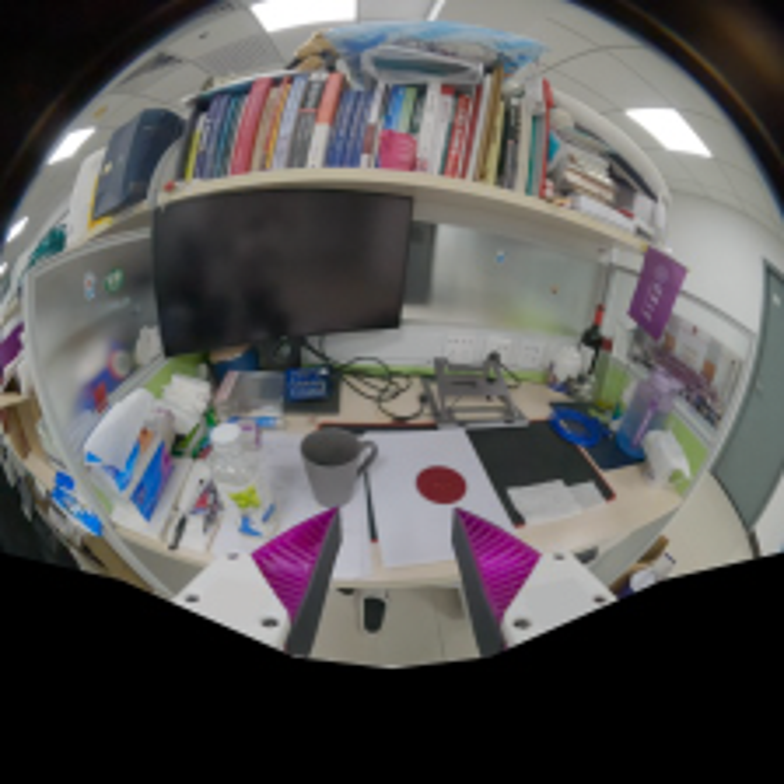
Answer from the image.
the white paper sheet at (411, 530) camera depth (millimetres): 416
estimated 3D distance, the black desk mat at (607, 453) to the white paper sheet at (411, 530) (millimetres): 512
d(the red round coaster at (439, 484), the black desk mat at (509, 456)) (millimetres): 175
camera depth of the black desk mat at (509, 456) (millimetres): 575
